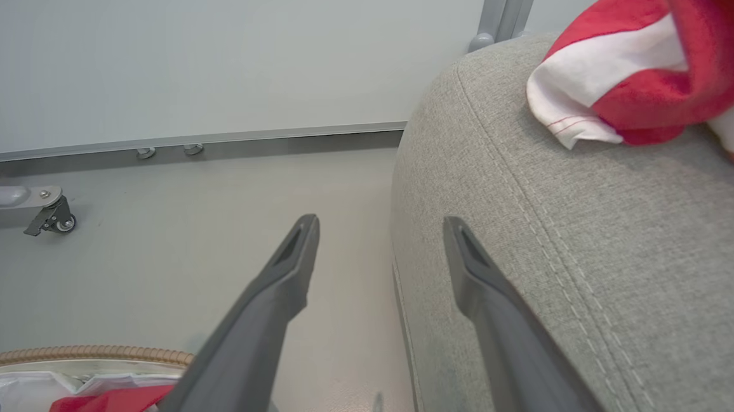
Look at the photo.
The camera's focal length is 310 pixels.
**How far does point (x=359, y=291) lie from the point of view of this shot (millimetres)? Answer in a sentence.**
Measured from the camera, point (x=359, y=291) is 465 millimetres away.

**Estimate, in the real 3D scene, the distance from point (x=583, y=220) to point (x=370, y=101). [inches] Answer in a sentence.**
The straight-line distance between point (x=583, y=220) and point (x=370, y=101) is 19.0 inches.

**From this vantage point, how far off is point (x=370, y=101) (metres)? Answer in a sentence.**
Point (x=370, y=101) has a depth from the camera of 0.563 metres.

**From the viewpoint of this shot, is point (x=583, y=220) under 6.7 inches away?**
Yes.

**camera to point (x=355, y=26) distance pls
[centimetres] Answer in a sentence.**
Relative to the camera, point (x=355, y=26) sits at a depth of 46.1 centimetres.

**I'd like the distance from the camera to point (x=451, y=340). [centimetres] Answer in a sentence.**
Point (x=451, y=340) lies at roughly 17.4 centimetres from the camera.

